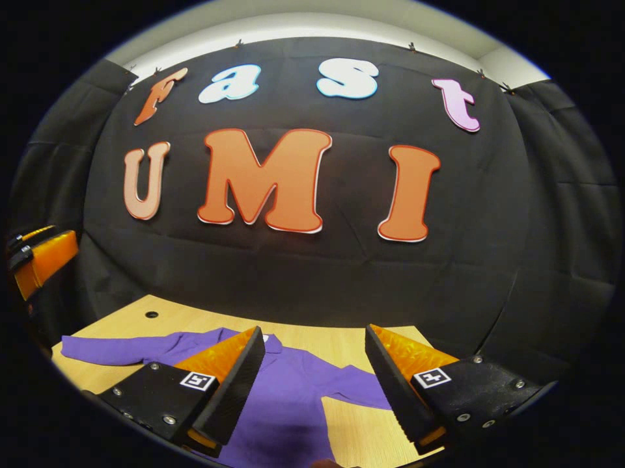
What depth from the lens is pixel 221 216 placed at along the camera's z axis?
0.551 meters

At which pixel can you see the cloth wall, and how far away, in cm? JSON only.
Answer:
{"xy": [309, 279], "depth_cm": 61.1}

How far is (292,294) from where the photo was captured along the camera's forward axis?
63.1 cm

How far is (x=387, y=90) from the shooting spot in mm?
445

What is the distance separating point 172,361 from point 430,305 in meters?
0.835

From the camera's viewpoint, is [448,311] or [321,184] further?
[448,311]

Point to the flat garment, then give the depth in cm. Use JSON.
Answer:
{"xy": [283, 389], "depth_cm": 32.4}

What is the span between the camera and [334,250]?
578mm

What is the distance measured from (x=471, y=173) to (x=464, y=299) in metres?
0.529

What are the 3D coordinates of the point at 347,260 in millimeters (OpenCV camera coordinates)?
(102, 87, 588)

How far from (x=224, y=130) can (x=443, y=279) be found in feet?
2.843

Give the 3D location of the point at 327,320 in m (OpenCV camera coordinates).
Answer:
(0.051, 0.336, 0.662)

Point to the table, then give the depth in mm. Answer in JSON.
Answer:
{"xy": [349, 345], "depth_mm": 554}

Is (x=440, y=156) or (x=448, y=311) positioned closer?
(x=440, y=156)

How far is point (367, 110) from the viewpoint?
1.527 ft

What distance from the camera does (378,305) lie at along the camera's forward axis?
0.639m

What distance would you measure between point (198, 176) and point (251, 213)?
214mm

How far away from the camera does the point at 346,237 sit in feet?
1.854

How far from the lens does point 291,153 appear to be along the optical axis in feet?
1.631

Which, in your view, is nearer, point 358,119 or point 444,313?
point 358,119
